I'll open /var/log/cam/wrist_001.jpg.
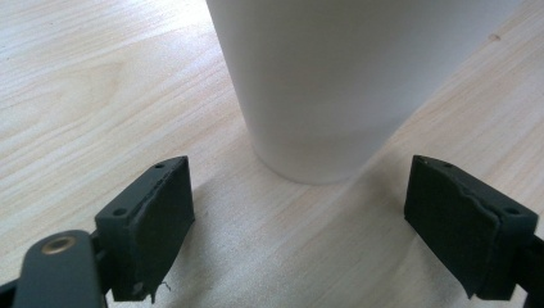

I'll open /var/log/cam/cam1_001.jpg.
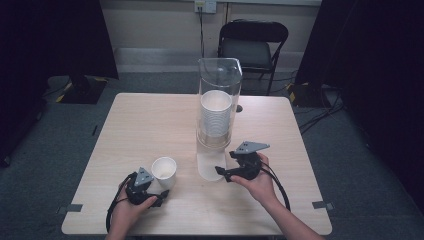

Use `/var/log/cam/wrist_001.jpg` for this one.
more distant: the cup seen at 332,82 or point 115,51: point 115,51
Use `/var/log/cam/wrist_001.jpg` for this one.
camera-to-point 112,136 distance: 4.8 inches
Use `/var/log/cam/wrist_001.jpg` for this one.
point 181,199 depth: 3.3 inches
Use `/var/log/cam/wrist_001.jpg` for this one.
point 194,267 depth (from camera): 3.8 inches
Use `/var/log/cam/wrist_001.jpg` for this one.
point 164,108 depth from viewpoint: 5.1 inches
